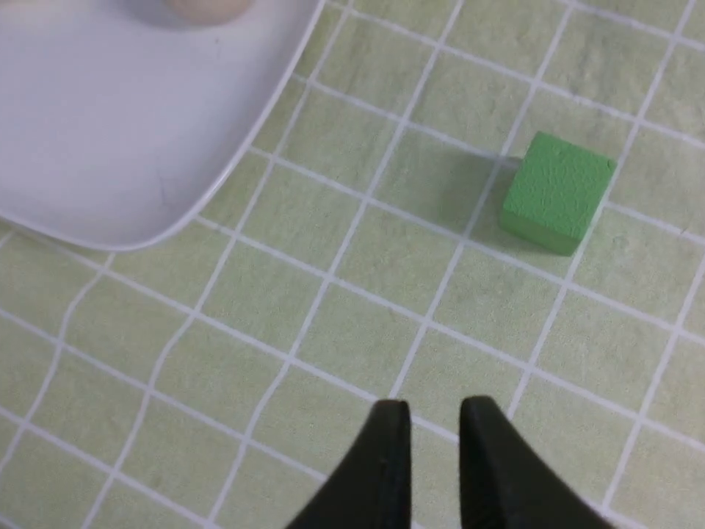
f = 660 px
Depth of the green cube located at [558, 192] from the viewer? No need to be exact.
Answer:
The green cube located at [558, 192] is at a depth of 26cm.
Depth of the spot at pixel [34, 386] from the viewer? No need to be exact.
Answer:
The spot at pixel [34, 386] is at a depth of 32cm.
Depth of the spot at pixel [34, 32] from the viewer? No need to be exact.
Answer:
The spot at pixel [34, 32] is at a depth of 35cm.
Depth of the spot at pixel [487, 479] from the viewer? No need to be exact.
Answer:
The spot at pixel [487, 479] is at a depth of 9cm.
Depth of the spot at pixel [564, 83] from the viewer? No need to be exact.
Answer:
The spot at pixel [564, 83] is at a depth of 31cm.
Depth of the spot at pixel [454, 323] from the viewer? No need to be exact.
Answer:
The spot at pixel [454, 323] is at a depth of 29cm.
